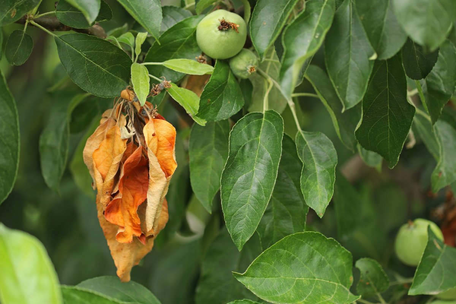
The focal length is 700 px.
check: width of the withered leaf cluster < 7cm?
Yes.
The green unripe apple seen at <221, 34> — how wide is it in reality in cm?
It measures about 3.1cm.
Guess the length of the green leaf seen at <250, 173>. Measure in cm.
I'd guess 8.0cm.
